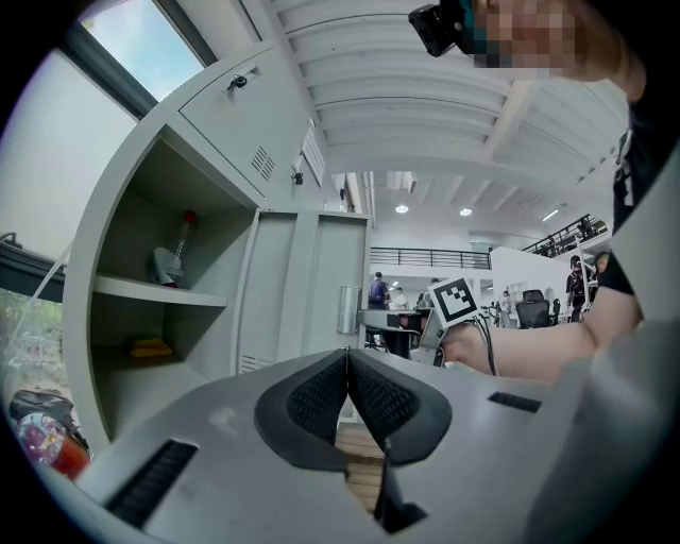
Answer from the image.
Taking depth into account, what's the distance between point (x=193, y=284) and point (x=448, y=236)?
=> 712.9 cm.
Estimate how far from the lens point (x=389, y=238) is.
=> 633.4 cm.
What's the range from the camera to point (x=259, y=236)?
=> 32.5 cm.
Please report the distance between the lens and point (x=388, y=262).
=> 647.9 cm.
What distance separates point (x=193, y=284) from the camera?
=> 34.4 cm.
